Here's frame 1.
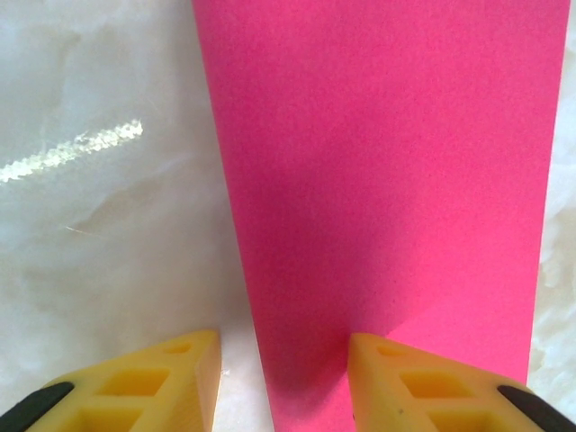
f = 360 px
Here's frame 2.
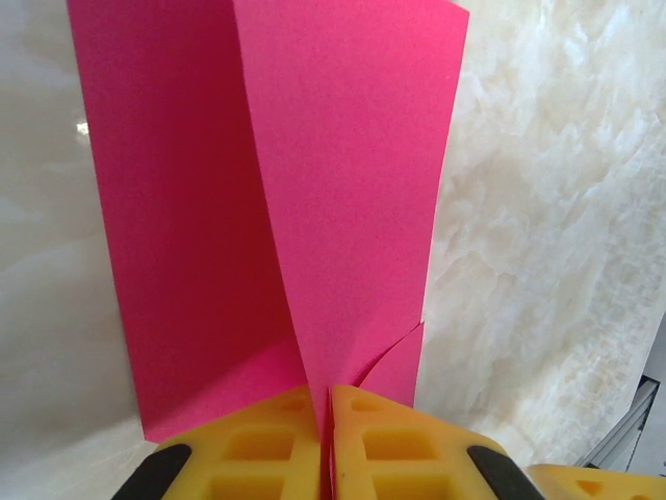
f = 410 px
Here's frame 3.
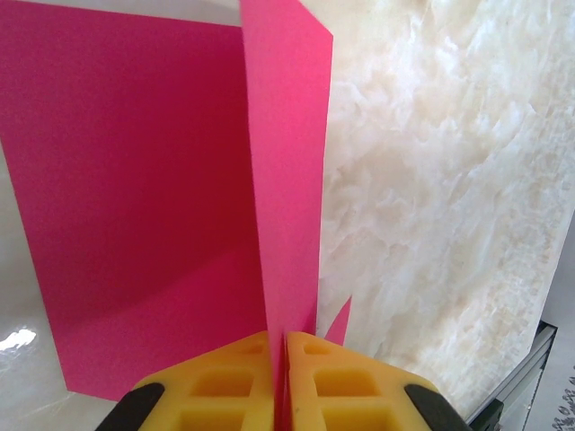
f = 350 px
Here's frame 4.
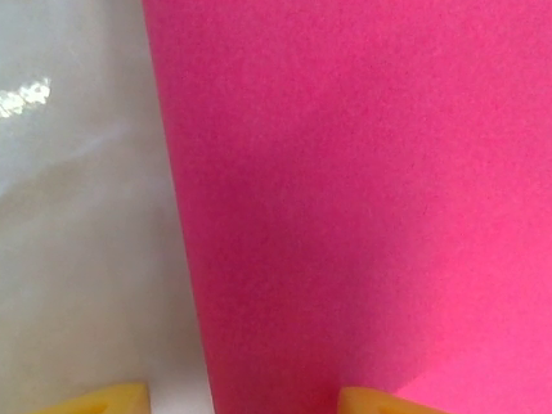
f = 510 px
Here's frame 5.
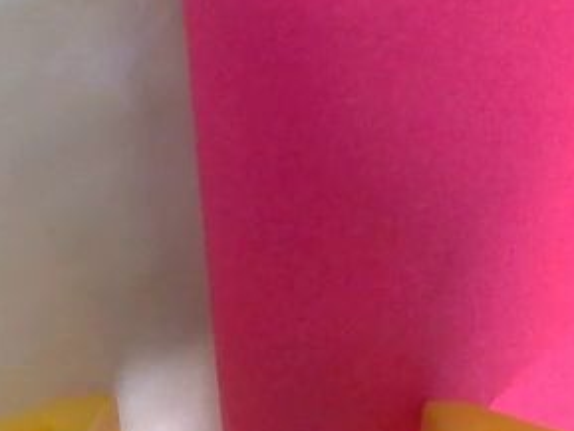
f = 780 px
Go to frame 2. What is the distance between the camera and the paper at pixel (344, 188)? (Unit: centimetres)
Maybe 10.7 centimeters.
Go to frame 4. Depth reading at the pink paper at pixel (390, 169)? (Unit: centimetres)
8.6 centimeters or so.
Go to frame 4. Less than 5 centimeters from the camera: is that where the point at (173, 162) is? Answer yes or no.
no
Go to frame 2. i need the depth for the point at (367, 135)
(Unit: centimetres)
10.7 centimeters, roughly.
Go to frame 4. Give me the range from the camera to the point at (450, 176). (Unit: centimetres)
It's 9.0 centimeters away.
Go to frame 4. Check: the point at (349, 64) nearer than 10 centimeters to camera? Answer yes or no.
yes
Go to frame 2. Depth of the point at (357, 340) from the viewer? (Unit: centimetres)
Somewhere near 13.0 centimeters.
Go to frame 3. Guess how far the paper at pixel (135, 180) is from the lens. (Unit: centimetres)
Close to 9.2 centimeters.
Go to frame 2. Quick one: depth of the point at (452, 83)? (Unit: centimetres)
It's 12.4 centimeters away.
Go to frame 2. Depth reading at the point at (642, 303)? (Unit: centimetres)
36.3 centimeters or so.
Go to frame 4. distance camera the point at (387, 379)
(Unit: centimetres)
Roughly 10.0 centimeters from the viewpoint.
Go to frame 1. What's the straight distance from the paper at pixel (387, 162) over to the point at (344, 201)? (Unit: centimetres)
1.4 centimeters or so.
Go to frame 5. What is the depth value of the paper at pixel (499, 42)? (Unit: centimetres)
I'd estimate 8.8 centimeters.
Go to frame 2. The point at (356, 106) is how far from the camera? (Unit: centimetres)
10.1 centimeters.
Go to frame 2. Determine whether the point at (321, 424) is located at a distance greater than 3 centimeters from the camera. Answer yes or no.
yes
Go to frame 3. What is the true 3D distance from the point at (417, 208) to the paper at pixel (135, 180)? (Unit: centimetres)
15.0 centimeters or so.
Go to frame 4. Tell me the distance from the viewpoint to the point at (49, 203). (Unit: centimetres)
I'd say 7.6 centimeters.
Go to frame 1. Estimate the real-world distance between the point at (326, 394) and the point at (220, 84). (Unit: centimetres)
Just about 9.0 centimeters.
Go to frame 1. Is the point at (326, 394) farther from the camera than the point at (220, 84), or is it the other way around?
The point at (326, 394) is further.
